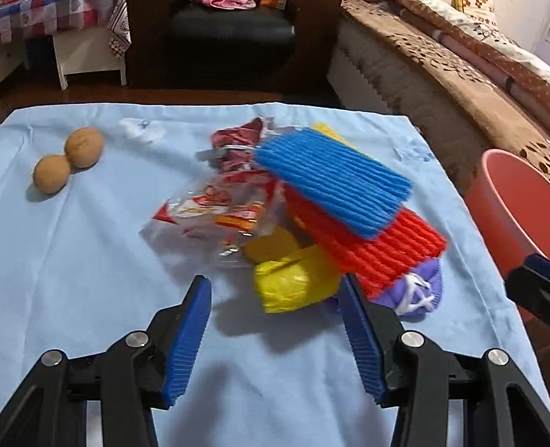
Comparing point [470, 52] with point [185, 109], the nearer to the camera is point [185, 109].
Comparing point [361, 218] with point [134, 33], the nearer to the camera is point [361, 218].
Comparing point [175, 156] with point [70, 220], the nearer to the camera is point [70, 220].
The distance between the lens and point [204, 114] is 29.4 centimetres.
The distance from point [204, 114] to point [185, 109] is 2.2 centimetres.
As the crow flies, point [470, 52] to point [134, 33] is 129.1 centimetres.
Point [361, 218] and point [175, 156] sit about 17.6 centimetres from each other.
